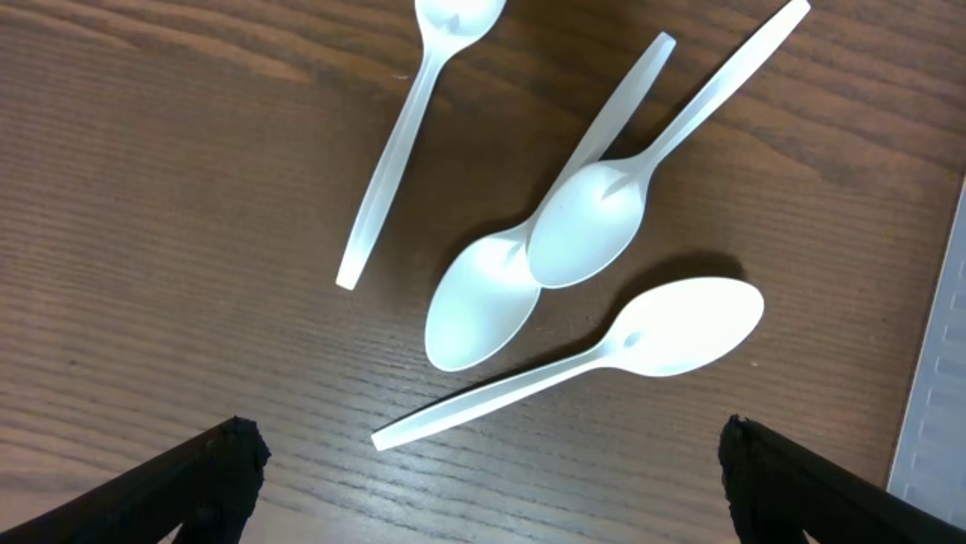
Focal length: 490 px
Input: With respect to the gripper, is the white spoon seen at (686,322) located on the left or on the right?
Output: right
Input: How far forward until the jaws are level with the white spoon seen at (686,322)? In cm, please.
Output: 9.7
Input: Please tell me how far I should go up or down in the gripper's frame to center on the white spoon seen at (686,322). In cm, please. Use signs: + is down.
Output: 3.2
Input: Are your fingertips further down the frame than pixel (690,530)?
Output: no
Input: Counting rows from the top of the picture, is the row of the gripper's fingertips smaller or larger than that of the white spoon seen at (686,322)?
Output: larger
